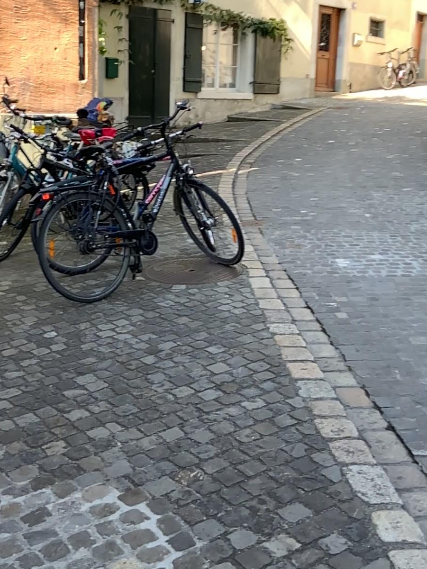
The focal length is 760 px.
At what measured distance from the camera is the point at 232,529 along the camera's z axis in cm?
245

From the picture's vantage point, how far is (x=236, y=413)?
127 inches

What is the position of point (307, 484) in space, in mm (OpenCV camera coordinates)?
(317, 678, 2689)

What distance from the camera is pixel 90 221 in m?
4.79

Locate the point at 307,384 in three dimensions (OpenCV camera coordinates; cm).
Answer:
(42, 45, 352)

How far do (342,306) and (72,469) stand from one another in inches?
90.6

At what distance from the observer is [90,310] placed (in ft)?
15.1

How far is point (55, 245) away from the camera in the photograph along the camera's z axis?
15.4ft

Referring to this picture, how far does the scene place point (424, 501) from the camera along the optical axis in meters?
2.64

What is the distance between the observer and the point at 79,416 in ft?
10.6

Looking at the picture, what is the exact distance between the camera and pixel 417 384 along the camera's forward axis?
358cm

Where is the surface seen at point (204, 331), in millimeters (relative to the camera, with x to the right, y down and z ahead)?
(-52, 254, 4194)

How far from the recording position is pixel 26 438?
3067 millimetres
